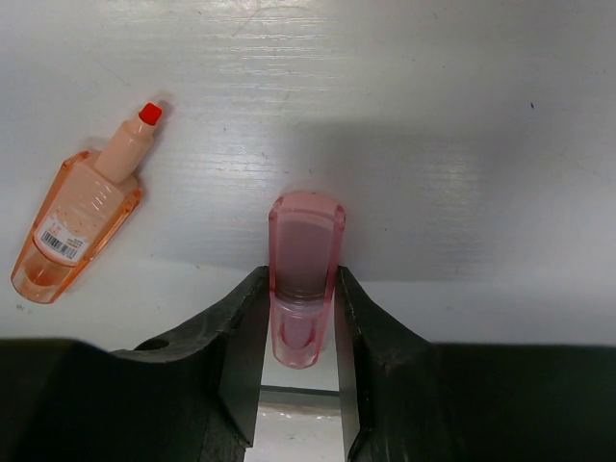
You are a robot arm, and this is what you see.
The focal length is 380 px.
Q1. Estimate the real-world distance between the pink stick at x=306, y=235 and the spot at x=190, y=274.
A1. about 2.4 inches

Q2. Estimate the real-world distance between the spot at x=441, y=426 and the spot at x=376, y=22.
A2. about 4.0 inches

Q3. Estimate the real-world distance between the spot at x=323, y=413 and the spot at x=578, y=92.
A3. about 6.9 inches

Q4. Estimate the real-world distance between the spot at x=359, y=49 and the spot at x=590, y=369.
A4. about 3.9 inches

